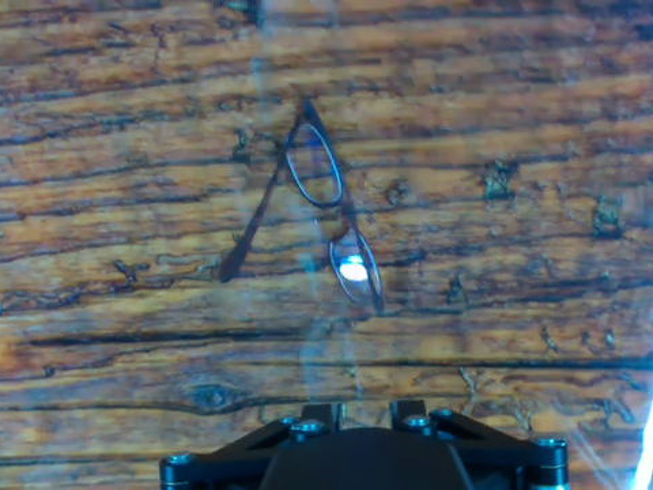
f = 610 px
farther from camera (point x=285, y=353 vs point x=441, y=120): point x=285, y=353
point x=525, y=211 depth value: 38cm
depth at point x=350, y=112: 35cm
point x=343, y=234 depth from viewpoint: 38cm
